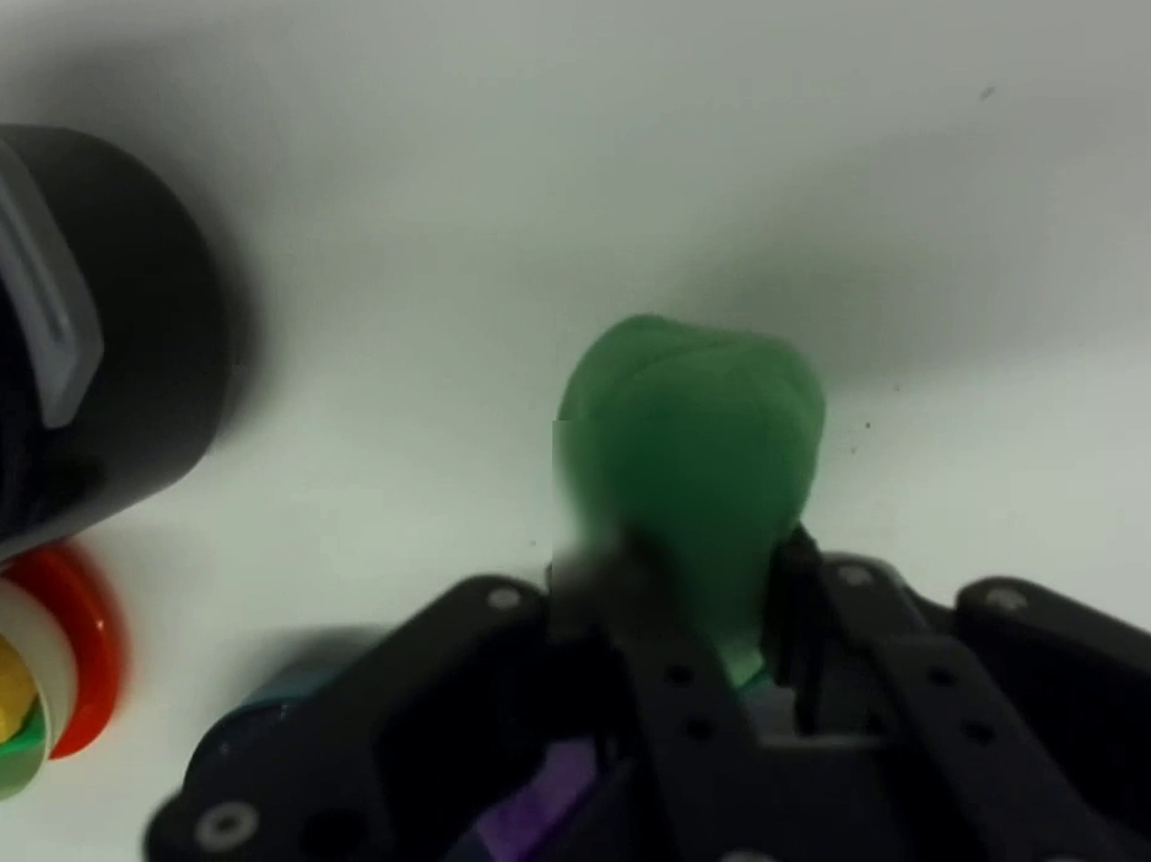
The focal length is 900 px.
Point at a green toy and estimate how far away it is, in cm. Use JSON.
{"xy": [693, 406], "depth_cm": 15.1}
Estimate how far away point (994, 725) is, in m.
0.09
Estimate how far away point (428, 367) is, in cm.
25.7
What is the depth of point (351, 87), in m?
0.24
